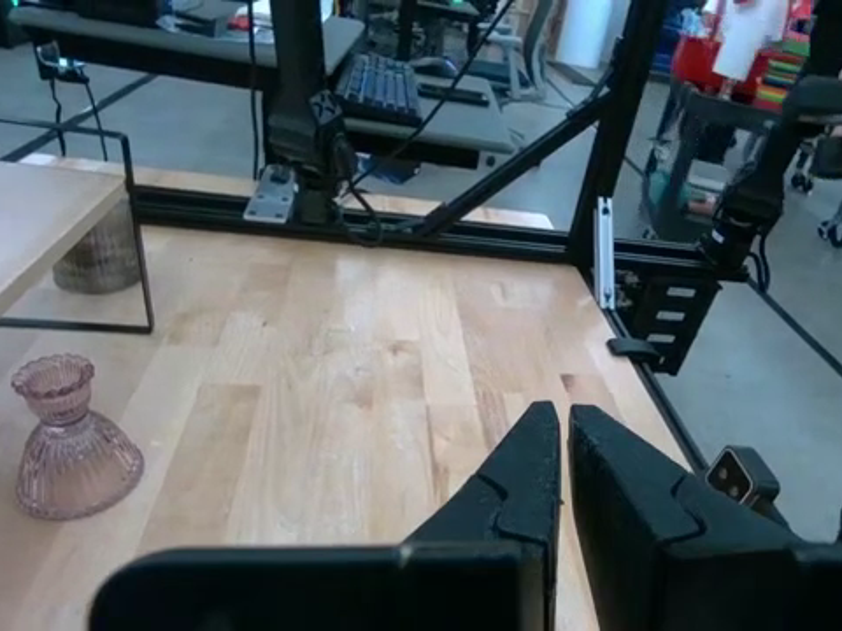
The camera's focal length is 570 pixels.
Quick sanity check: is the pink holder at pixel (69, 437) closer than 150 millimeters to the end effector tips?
No
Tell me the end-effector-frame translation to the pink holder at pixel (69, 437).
280 millimeters left / 130 millimeters down / 204 millimeters forward
